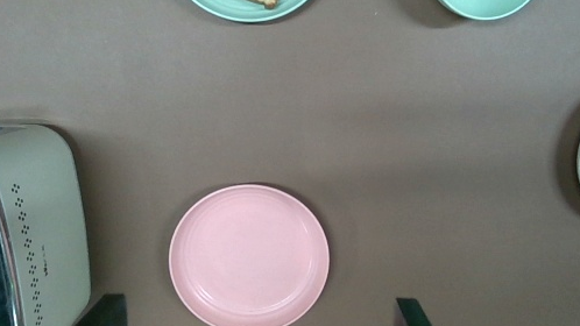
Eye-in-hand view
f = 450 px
In a left-to-right mirrored copy of this picture, which half holds the toaster at (0, 236): left or right?

right

If something struck the toaster at (0, 236) on its left as seen in the photo, would the toaster at (0, 236) move toward the middle or the edge of the frame?

the middle

